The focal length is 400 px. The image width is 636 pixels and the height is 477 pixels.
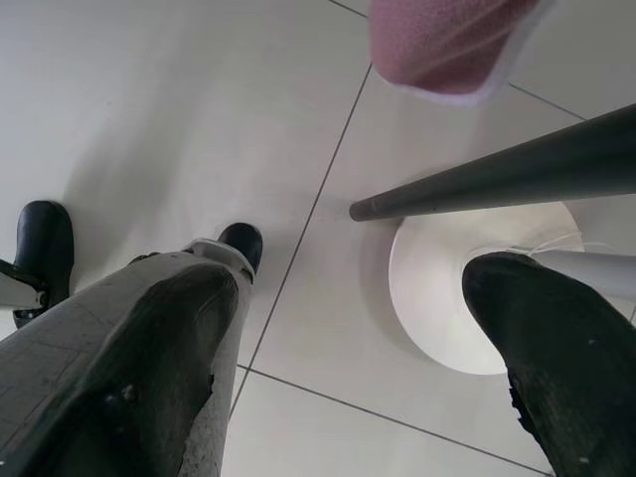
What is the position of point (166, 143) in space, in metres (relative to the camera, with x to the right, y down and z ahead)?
(-0.219, -0.128, 0.587)

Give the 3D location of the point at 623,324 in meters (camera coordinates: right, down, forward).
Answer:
(0.050, 0.015, 0.065)

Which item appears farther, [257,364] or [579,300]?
[257,364]

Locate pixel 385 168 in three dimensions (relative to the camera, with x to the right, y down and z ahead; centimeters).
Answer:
(10.6, -9.7, 62.2)

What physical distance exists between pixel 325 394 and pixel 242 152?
0.396m

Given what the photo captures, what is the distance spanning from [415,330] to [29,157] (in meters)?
0.614

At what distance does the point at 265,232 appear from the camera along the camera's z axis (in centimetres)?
60.4

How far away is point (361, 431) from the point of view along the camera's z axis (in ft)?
2.108

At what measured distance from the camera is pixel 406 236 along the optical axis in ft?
1.996

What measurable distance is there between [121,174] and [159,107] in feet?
0.364

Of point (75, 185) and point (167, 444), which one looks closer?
point (167, 444)

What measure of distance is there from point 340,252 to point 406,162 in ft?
0.572

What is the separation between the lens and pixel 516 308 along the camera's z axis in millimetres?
81

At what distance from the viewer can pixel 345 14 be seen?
0.618 m

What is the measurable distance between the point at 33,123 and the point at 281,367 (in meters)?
0.505

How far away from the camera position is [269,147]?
0.603 m

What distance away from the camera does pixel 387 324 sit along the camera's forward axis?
2.093 feet

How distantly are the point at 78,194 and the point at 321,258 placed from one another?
36.4 centimetres

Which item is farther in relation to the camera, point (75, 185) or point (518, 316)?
point (75, 185)

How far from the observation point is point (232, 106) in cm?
59.6

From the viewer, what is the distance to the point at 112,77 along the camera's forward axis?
0.578 meters
